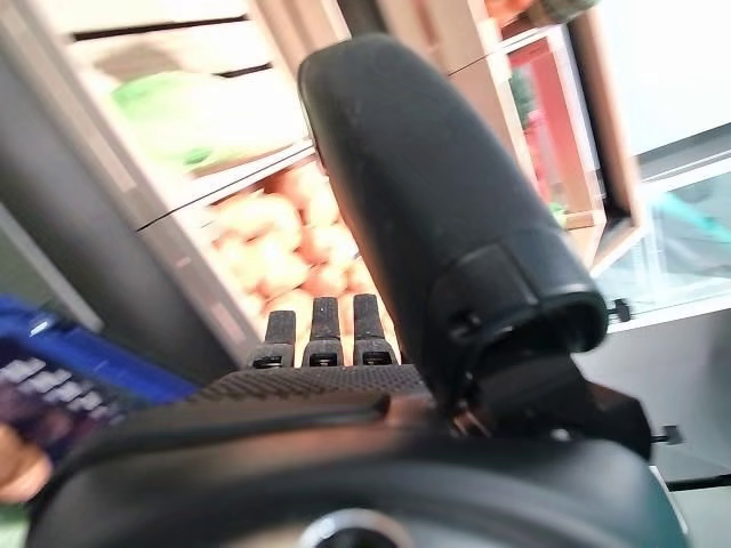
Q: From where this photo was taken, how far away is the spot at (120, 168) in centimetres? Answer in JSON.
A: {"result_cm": 16.7}
